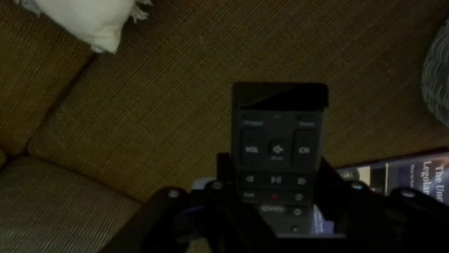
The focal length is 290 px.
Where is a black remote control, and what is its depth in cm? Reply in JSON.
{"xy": [277, 108], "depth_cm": 13.2}
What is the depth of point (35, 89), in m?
0.35
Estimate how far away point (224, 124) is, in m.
0.37
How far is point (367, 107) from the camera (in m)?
0.37
